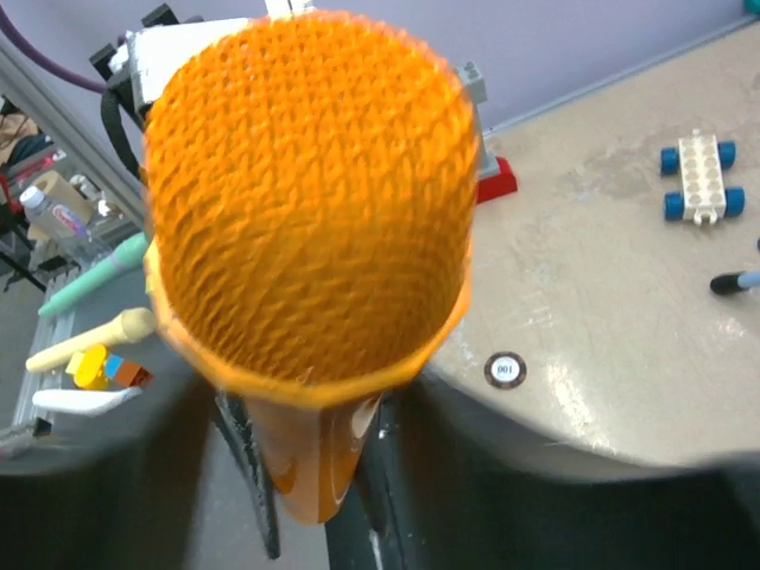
1. In the approach direction, what's the distance between the fingertips and the poker chip at (x=504, y=367)? Round it.
~22cm
2. What is the separation between the fingertips and the orange microphone? Round it.
~9cm
3. how far is the poker chip at (x=504, y=367) off the gripper centerline, left or right? Round it.
Right: 20cm
